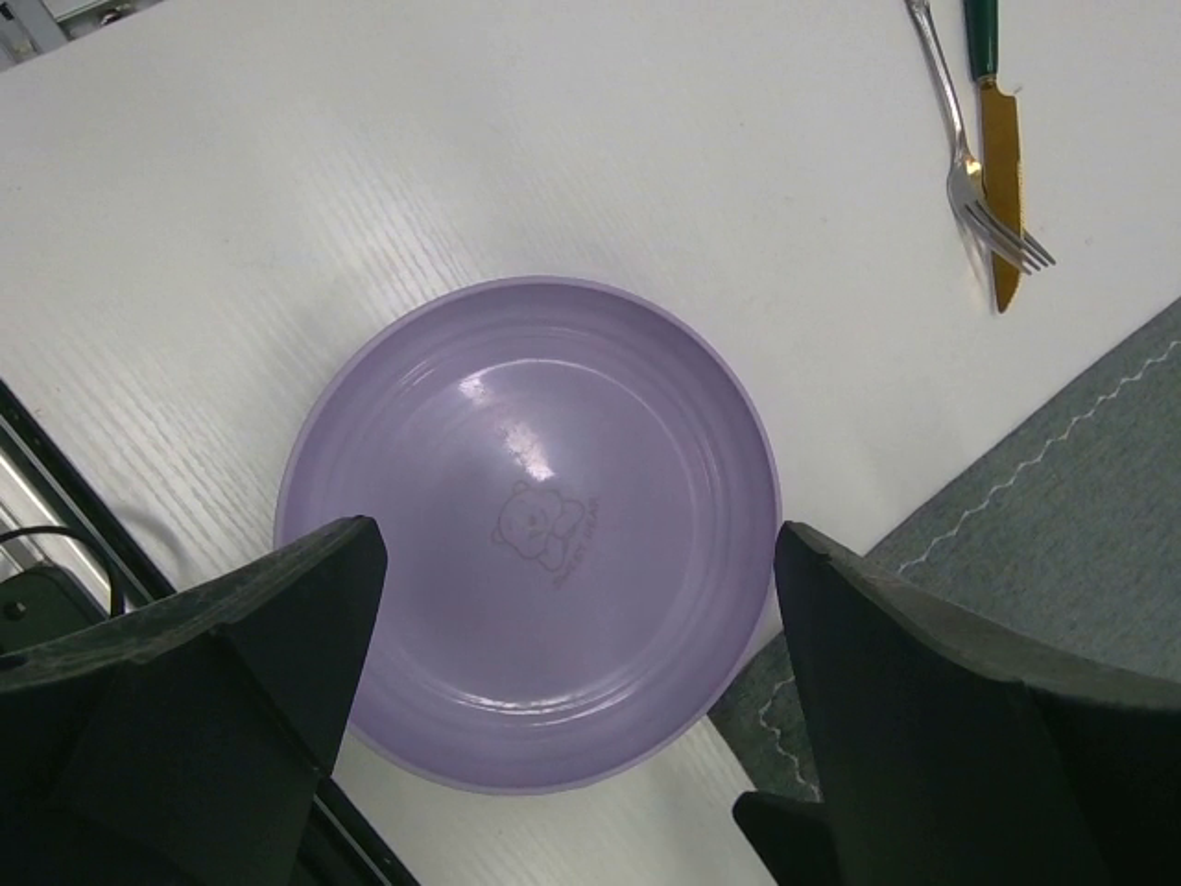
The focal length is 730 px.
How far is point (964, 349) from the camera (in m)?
0.37
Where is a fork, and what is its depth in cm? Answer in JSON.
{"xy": [1015, 248], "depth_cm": 36.1}
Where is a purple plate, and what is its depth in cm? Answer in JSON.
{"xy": [556, 456], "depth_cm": 30.0}
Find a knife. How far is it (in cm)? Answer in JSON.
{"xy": [999, 109], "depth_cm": 35.5}
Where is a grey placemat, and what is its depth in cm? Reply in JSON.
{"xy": [1056, 534], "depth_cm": 39.2}
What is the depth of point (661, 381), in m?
0.31
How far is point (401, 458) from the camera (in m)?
0.28
